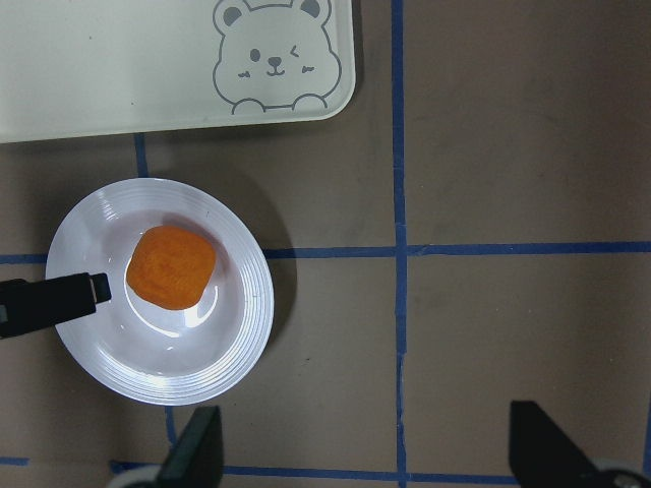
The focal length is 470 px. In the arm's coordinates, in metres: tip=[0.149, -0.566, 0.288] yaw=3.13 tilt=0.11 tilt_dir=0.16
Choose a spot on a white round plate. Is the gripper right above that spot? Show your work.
White round plate: at (161, 356)
Where the gripper would land: (373, 264)
Error right in the image ≈ -0.214 m
Error up in the image ≈ -0.090 m
Image right, in the arm's axes = (cos(yaw), sin(yaw)) = (cos(3.13), sin(3.13)) = (-1.000, 0.012)
Image up, in the arm's axes = (-sin(yaw), cos(yaw)) = (-0.012, -1.000)
Move = error right * image right + error up * image up = -0.214 * (-1.000, 0.012) + (-0.090) * (-0.012, -1.000) = (0.215, 0.087) m
Goal = tip + move = (0.149, -0.566) + (0.215, 0.087) = (0.364, -0.479) m
Distance to move = sqrt(0.215^2 + 0.087^2) = 0.232 m
Lined up (within 0.02 m)? 0.232 >= 0.02, so no
